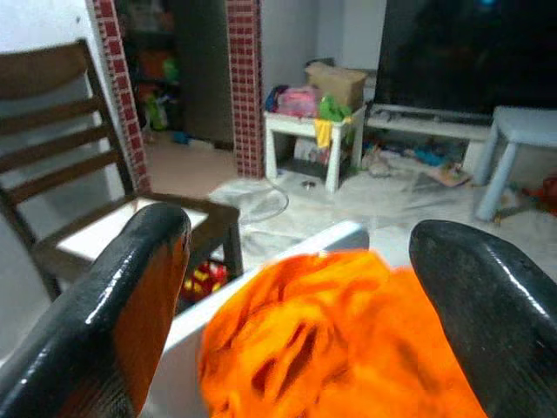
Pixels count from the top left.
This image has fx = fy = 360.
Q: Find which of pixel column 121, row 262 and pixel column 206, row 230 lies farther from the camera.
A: pixel column 206, row 230
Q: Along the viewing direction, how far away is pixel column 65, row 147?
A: 96.2cm
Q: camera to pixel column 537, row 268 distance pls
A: 6.7cm
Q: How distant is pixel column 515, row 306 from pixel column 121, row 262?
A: 7.2cm
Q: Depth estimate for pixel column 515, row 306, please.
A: 6.2cm
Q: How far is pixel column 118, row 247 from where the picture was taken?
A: 7.1cm
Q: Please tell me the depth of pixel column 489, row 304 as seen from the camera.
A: 6.8cm
